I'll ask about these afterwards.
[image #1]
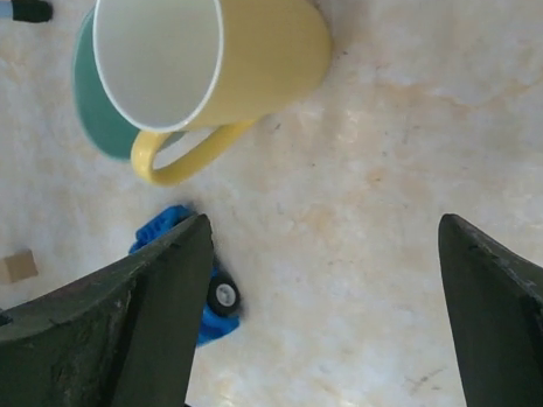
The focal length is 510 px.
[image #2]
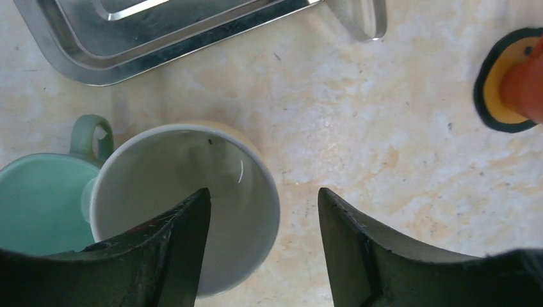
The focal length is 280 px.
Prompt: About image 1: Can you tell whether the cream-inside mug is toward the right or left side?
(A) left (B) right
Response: A

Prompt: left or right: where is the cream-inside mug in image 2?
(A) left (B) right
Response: A

